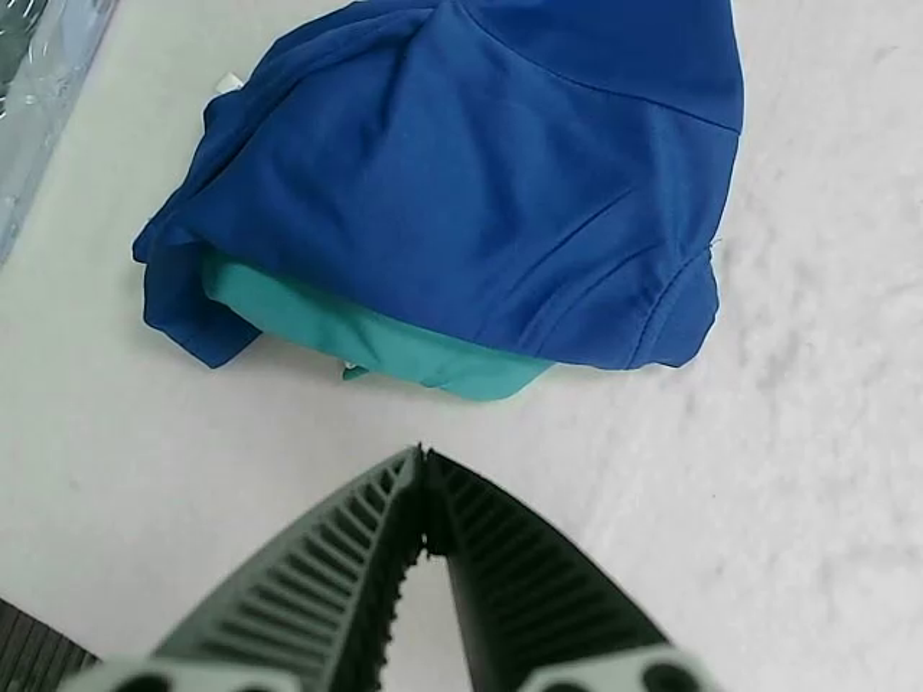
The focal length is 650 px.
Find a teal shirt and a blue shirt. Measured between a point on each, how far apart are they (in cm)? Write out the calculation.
Teal shirt: at (417, 355), depth ≈ 27.5 cm
Blue shirt: at (491, 186), depth ≈ 26.0 cm
Gap across the image ≈ 7.4 cm
Depth gap = 27.5 - 26.0 = 1.5 cm
Total distance = √(gap across the image² + depth gap²) = √(7.4² + 1.5²) = 7.6 cm
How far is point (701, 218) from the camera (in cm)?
25.7
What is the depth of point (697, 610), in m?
0.27
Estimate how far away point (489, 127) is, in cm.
26.0
